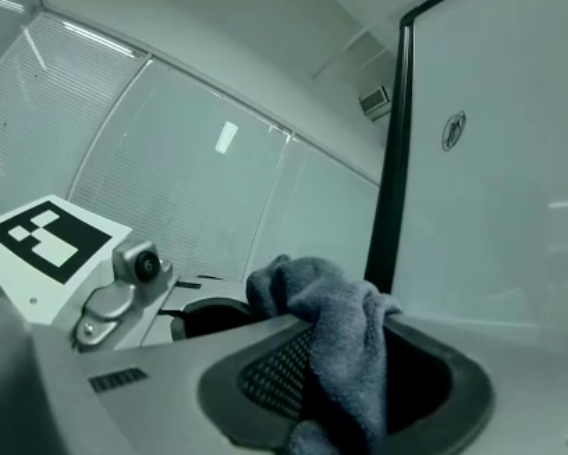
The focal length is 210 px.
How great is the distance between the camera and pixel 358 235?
5.751ft

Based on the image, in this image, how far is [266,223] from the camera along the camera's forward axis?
4.700ft

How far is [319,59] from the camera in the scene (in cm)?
153.1

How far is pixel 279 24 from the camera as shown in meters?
1.379

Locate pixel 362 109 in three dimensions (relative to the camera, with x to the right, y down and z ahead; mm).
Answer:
(725, -1179, 1771)

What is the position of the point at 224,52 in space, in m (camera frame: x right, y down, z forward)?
(-0.510, -1.238, 1.275)

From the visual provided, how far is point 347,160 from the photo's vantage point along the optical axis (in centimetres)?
169.3

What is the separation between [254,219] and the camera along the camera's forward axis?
1399 mm

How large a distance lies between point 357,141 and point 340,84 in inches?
22.93

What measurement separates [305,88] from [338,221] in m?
1.156

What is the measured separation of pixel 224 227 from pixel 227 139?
1.835 ft

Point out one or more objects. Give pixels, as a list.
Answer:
- cloth (344, 337)

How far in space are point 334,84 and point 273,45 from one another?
64.1 cm

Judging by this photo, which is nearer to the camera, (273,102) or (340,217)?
(273,102)

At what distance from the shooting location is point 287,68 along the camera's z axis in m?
1.456

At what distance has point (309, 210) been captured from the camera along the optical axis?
61.73 inches

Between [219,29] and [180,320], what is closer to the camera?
[180,320]
